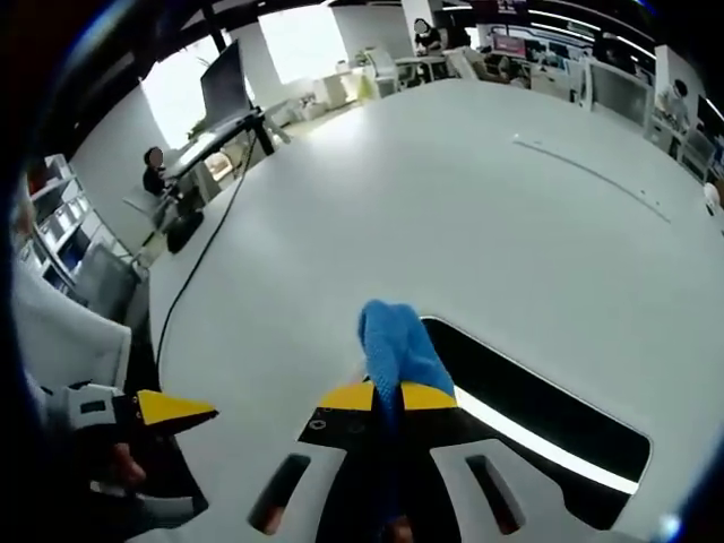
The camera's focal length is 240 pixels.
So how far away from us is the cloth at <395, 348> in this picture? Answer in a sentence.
From the viewpoint of this photo, the cloth at <395, 348> is 0.115m away.
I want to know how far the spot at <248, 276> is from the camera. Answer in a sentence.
Seen from the camera, the spot at <248, 276> lies at a depth of 0.228m.
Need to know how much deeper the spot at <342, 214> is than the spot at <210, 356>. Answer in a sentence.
The spot at <342, 214> is farther from the camera than the spot at <210, 356> by 0.070m.
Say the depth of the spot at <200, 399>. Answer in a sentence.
Judging by eye, the spot at <200, 399> is 0.153m from the camera.
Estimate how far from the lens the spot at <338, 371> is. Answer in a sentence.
The range from the camera to the spot at <338, 371> is 0.151m.
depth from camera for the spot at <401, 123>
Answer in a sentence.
The camera's distance to the spot at <401, 123> comes out to 0.390m.
